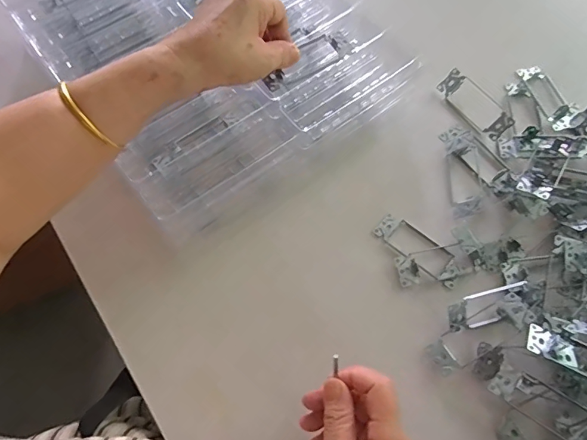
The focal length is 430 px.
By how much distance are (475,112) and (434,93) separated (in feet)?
0.191

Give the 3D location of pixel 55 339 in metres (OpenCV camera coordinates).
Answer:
(-0.590, 0.296, 1.055)

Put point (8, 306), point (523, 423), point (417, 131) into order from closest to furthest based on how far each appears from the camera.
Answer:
point (523, 423) → point (417, 131) → point (8, 306)

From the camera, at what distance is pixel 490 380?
1.356 ft

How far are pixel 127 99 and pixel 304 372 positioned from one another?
0.303 meters

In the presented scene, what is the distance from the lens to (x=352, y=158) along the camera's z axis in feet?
1.675

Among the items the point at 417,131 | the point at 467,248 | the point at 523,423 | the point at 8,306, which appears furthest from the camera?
the point at 8,306

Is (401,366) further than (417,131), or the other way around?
(417,131)

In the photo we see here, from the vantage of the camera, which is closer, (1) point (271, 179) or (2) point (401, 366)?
(2) point (401, 366)

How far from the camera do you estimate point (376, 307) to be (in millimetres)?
454

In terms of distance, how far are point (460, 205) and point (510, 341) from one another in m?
0.156

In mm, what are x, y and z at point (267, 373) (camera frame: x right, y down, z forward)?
(-27, 159, 440)

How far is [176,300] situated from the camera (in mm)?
467

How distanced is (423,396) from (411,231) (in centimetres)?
17.4

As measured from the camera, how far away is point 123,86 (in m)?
0.318

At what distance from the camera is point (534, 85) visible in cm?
56.6

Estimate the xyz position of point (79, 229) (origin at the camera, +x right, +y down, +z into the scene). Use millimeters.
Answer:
(-224, 10, 446)

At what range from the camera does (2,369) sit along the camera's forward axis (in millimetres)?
1005

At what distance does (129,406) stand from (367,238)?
1.054 ft

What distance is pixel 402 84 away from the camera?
0.497m

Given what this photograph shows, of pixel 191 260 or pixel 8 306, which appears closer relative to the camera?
pixel 191 260

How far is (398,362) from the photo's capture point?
0.426m

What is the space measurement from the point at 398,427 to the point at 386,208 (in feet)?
0.811
